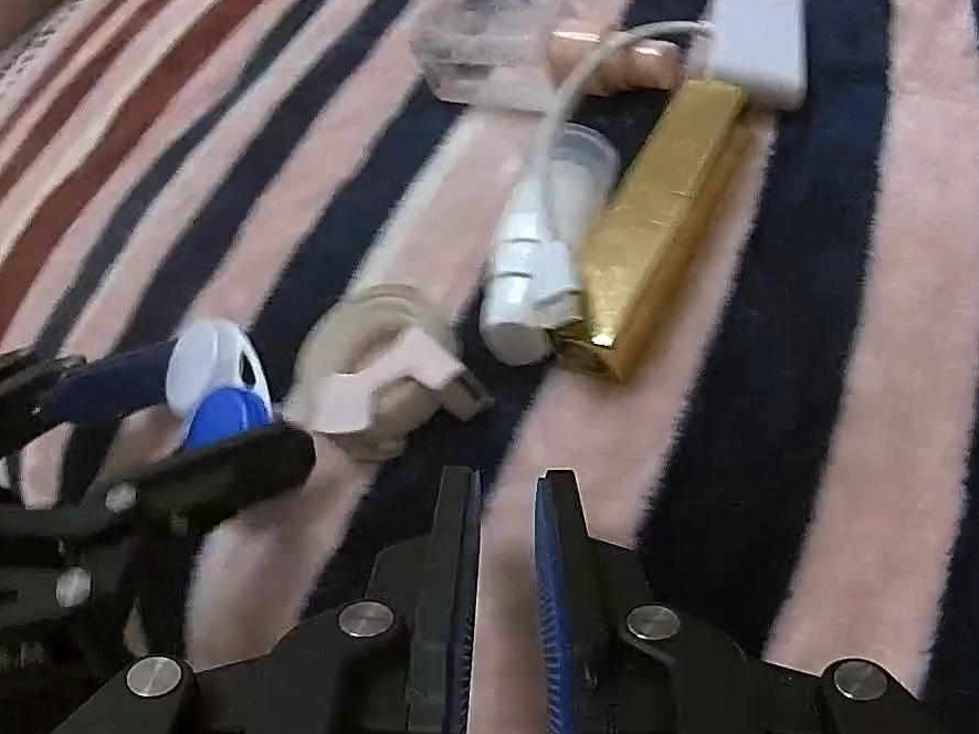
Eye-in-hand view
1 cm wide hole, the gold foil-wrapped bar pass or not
no
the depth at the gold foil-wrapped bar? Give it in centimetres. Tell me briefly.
Around 15 cm.
